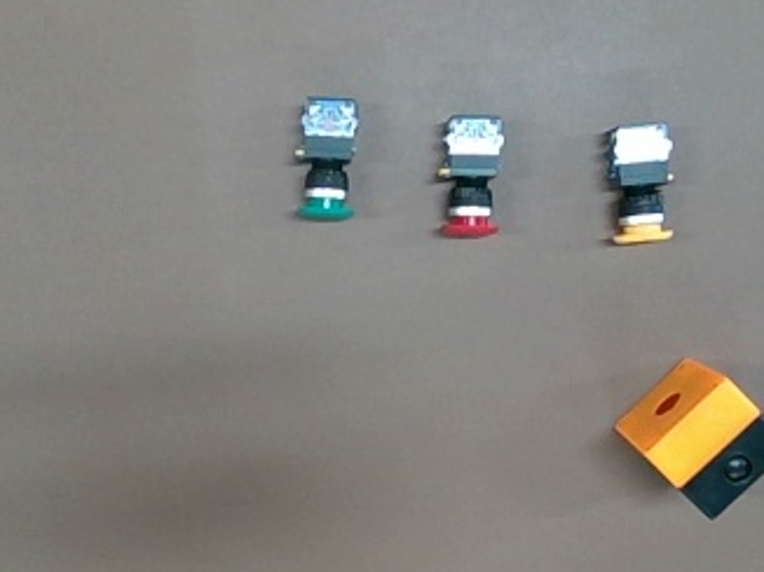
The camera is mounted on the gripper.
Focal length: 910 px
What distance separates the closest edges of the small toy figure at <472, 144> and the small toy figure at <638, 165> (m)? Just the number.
0.071
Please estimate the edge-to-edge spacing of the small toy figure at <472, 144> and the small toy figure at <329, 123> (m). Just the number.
0.057
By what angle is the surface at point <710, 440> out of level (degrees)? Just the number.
4
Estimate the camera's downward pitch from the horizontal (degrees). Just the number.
84
